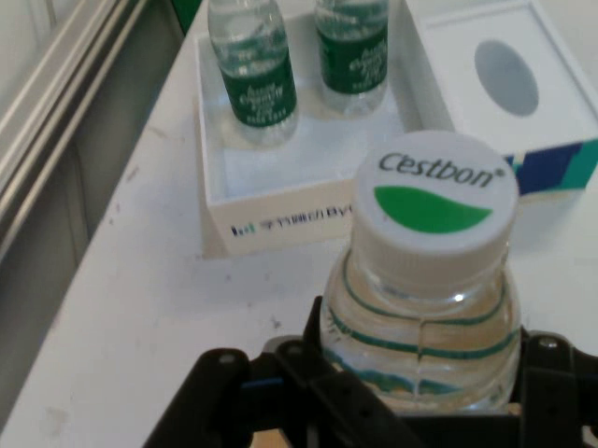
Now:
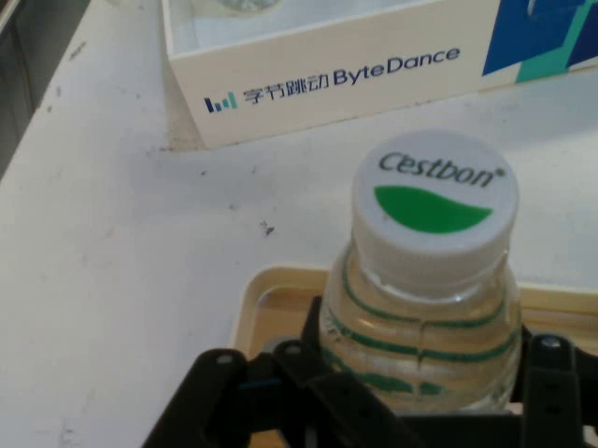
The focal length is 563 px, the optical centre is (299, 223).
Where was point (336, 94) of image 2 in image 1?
[330, 222]
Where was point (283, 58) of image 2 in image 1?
[289, 202]
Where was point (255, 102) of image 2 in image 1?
[268, 228]
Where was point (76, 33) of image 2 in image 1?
[131, 158]
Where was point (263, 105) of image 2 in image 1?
[275, 230]
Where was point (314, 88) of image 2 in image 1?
[312, 218]
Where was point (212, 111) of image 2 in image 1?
[236, 234]
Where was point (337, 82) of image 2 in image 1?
[330, 215]
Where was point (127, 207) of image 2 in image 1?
[170, 304]
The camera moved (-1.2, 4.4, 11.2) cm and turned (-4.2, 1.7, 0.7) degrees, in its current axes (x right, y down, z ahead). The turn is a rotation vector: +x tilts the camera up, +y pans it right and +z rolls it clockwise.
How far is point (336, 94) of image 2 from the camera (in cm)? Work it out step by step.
Match in image 1: (330, 222)
Lens distortion: small
Corrected for the turn = (330, 222) rotated by (4.2, -1.7, -0.7) degrees = (313, 180)
Disparity in y = 180 - 94 = 86 px
Pixels from centre = 180 - 223 = -43 px
Depth = (focal length · move down - pixels from centre · move ahead) / disparity = (563 · 4.4 - (-43) · 11.2) / 86 = (2477.2 - (-481.6)) / 86 = 2958.8 / 86 = 34.4 cm
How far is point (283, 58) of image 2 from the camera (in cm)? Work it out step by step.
Match in image 1: (289, 202)
Lens distortion: small
Corrected for the turn = (289, 202) rotated by (4.2, -1.7, -0.7) degrees = (272, 161)
Disparity in y = 161 - 58 = 103 px
Pixels from centre = 161 - 223 = -62 px
Depth = (focal length · move down - pixels from centre · move ahead) / disparity = (563 · 4.4 - (-62) · 11.2) / 103 = (2477.2 - (-694.4)) / 103 = 3171.6 / 103 = 30.8 cm
